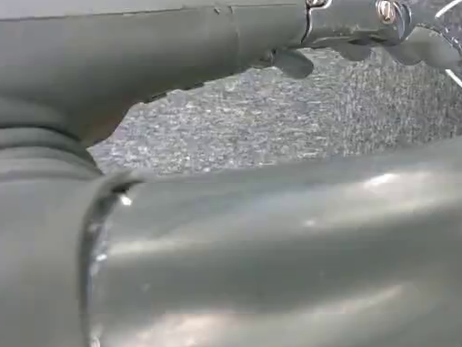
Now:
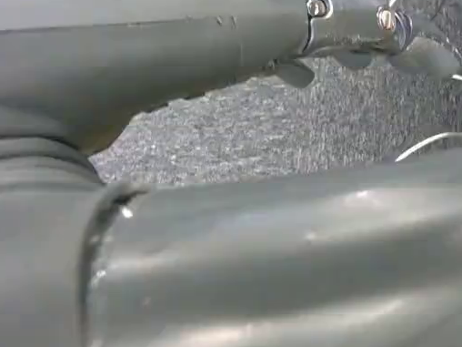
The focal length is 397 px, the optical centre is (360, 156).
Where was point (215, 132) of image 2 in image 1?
[249, 146]
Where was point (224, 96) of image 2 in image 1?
[259, 111]
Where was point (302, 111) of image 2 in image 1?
[337, 129]
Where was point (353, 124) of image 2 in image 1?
[388, 144]
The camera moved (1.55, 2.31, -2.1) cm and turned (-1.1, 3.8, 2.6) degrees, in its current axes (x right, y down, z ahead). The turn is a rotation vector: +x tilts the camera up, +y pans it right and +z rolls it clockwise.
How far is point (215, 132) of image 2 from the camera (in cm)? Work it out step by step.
In image 1: (249, 146)
Lens distortion: small
Corrected for the turn = (249, 146) rotated by (1.1, -3.8, -2.6) degrees = (219, 144)
Shift in y = 144 − 132 = 12 px
Pixels from centre = 144 − 156 = -12 px
Depth = (focal length × move down − pixels from centre × move ahead) / shift = (397 × 2.31 − (-12) × (-2.1)) / 12 = (917.07 − 25.2) / 12 = 891.87 / 12 = 74.3 cm
